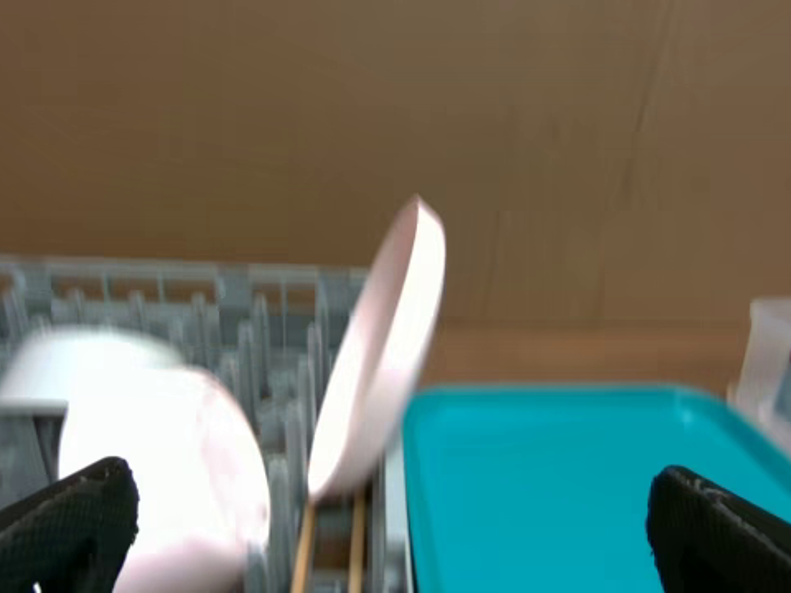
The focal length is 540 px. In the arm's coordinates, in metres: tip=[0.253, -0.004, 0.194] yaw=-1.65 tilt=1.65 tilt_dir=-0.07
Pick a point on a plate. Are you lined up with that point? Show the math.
Plate: at (386, 353)
Where the gripper would land if it went straight down: below the image
Error right in the image ~ -0.001 m
Error up in the image ~ 0.135 m
Image right, in the arm's axes = (cos(yaw), sin(yaw)) = (cos(-1.65), sin(-1.65)) = (-0.079, -0.997)
Image up, in the arm's axes = (-sin(yaw), cos(yaw)) = (0.997, -0.079)
Move = error right * image right + error up * image up = -0.001 * (-0.079, -0.997) + 0.135 * (0.997, -0.079) = (0.135, -0.010) m
Target = tip + move = (0.253, -0.004) + (0.135, -0.010) = (0.388, -0.014) m
Distance to move = sqrt(0.135**2 + (-0.010)**2) = 0.135 m
Lined up (within 0.02 m)? 0.135 >= 0.02, so no
